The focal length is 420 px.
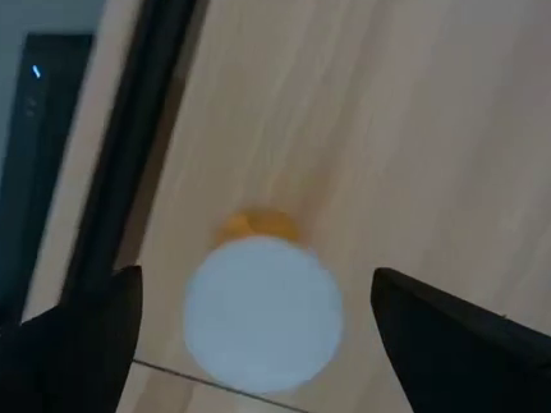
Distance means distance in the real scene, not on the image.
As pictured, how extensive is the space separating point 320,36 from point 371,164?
0.178 feet

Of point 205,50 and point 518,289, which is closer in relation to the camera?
point 205,50

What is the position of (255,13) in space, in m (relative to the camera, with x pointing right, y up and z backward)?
(-0.008, 0.073, -0.159)

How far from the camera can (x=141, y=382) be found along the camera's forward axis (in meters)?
0.209

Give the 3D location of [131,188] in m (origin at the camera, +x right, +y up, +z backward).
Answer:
(-0.069, 0.008, -0.190)

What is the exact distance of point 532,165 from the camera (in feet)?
0.591

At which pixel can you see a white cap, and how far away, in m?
(262,313), 0.115 m

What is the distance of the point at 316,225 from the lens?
180mm

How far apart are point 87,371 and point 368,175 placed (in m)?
0.137

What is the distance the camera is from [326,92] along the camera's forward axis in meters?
0.168

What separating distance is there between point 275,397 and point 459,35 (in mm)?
179

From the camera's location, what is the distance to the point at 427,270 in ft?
0.614

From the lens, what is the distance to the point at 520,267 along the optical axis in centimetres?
18.9

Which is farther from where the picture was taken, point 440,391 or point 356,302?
point 356,302

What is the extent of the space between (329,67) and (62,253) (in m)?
0.156

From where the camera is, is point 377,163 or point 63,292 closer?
point 377,163

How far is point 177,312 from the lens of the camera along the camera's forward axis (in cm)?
18.4

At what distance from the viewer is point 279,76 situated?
0.165 metres
